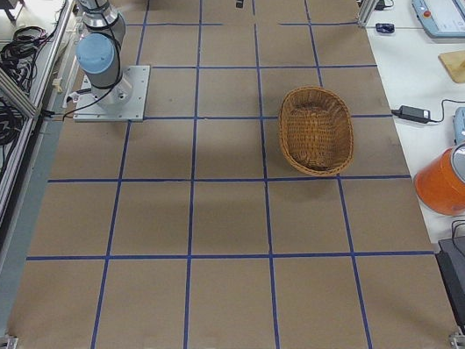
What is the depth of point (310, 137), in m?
1.12
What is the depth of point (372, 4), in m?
1.30
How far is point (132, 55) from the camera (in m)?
1.34
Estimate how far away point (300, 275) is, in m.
0.92
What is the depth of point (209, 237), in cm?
97.6
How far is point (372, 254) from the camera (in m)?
0.94
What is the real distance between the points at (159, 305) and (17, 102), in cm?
155.2
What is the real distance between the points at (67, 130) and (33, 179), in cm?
100.3
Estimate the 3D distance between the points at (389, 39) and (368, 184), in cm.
77.9
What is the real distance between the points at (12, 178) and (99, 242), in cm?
115.3
